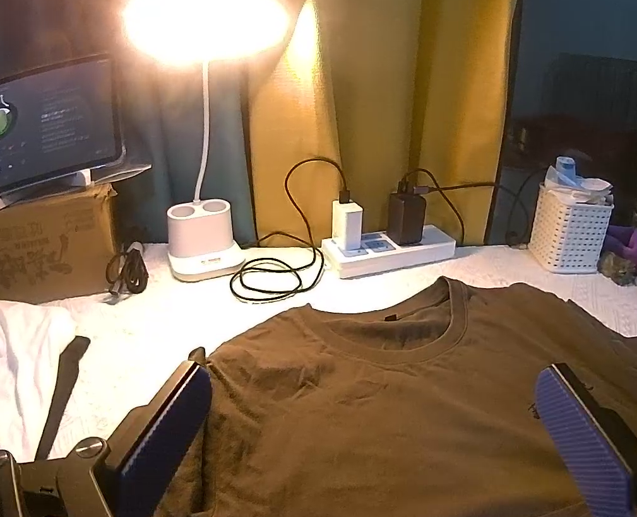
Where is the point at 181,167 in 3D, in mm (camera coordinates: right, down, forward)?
(-194, -125, 508)

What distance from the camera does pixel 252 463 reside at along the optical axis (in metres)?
0.254

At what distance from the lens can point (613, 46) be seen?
0.483 meters

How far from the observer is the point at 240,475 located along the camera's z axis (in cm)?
24.1

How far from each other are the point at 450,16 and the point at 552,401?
1.595 feet

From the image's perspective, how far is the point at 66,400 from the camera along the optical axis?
291mm

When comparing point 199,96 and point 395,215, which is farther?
point 395,215

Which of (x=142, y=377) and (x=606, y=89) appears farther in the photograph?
(x=606, y=89)

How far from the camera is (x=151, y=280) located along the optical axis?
481mm

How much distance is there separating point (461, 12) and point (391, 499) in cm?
52.8

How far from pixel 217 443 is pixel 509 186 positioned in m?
0.520

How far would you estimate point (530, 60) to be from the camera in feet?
1.610

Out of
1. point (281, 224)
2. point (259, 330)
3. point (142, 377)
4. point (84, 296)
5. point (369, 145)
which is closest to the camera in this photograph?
point (142, 377)

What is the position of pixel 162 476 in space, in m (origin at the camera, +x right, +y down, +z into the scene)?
(-0.040, 0.052, 0.078)

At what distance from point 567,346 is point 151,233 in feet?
1.882

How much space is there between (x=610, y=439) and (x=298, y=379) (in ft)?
0.966

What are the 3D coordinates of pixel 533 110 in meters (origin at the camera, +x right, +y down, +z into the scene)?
(0.343, -0.245, 0.530)

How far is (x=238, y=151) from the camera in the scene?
501 millimetres

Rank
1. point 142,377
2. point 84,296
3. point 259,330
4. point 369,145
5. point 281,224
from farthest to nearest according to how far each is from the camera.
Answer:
point 281,224, point 369,145, point 84,296, point 259,330, point 142,377

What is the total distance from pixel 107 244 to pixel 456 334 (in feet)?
1.378

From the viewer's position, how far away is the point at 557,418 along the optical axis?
0.272 ft

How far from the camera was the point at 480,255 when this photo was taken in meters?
0.562
